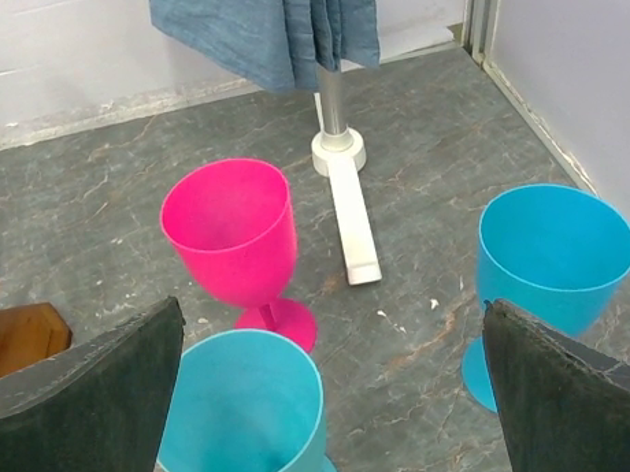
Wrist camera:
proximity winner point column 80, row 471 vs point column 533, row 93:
point column 80, row 471
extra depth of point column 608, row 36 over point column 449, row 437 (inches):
4.6
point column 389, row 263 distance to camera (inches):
19.8
